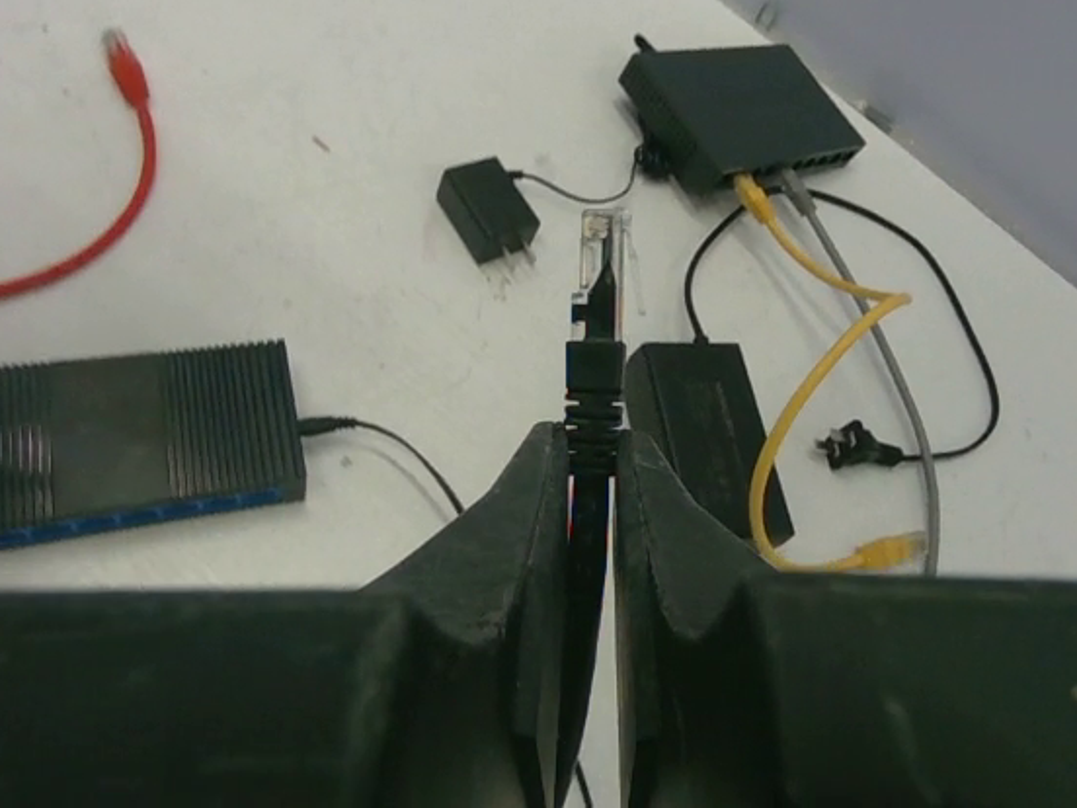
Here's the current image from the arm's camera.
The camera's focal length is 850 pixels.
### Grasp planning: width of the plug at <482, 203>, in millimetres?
39

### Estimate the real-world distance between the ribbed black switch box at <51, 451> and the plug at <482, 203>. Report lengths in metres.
0.226

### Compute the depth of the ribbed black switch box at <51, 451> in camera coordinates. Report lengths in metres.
0.312

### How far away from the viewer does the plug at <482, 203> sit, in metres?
0.447

